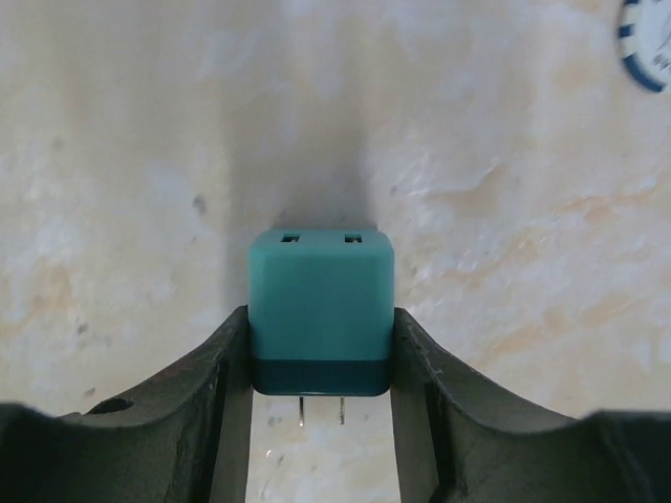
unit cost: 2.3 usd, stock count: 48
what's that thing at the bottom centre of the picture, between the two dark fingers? a boxy plug with two metal prongs
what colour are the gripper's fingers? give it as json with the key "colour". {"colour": "black"}
Tell me how far into the scene the teal plug at [319, 299] sits, measured from the camera. Answer in a sentence. It's 12.2 centimeters away.
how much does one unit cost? 2.3 usd
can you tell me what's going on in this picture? a dark two-fingered gripper is holding a teal plug with two metal prongs above a beige marbled surface, with part of a round blue and white object in the top right corner.
depth from camera for the spot at [495, 169]
Answer in a sentence. The spot at [495, 169] sits about 14.4 centimeters away.
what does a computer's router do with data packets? forwards them between networks
Depth of the spot at [485, 133] from the viewer? Answer in a sentence. The camera is 14.0 centimeters from the spot at [485, 133].
